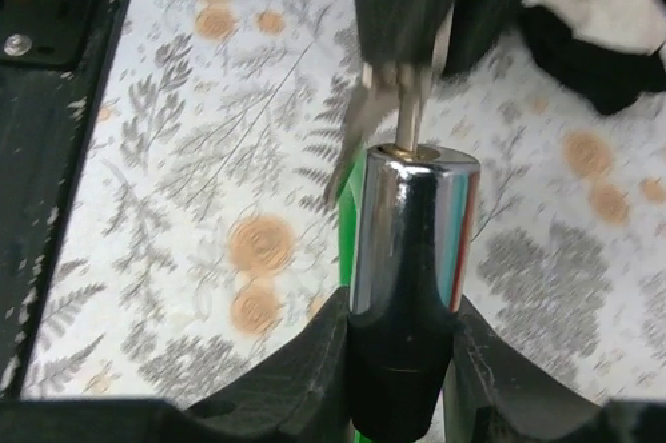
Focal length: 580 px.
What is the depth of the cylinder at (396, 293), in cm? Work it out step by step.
Real size ≈ 2.0 cm
Endpoints: (351, 288), (459, 301)
Apparent size = sqrt((459 - 351)^2 + (301 - 288)^2) = 109 px
Distance = focal length * real size / apparent size = 580 * 2.0 / 109 = 10.6 cm
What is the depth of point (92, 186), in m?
0.352
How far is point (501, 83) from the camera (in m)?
0.431
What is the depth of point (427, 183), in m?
0.097
